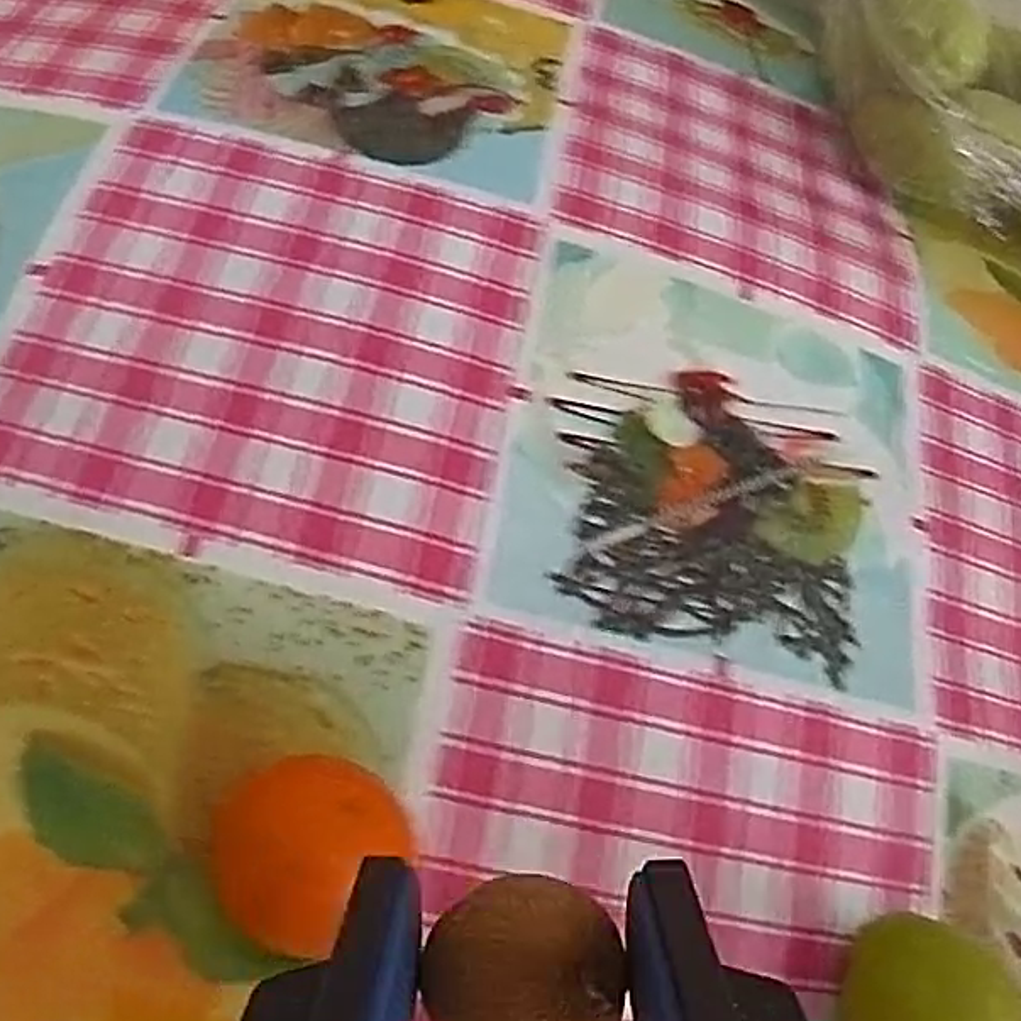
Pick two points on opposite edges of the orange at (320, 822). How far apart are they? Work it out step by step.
Actual span ≈ 3.5 cm
Edge pixels: (234, 923), (367, 769)
Span in the image = sqrt((367 - 234)^2 + (923 - 769)^2) = 203 px
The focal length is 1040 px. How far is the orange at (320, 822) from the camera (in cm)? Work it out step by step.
Distance from the camera = focal length * actual span / span in the image = 1040 * 3.5 / 203 = 17.9 cm
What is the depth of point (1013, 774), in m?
0.248
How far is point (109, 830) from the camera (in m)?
0.186
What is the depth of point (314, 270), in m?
0.252
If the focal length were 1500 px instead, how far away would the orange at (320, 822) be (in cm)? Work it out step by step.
Distance from the camera = focal length * actual span / span in the image = 1500 * 3.5 / 203 = 25.9 cm
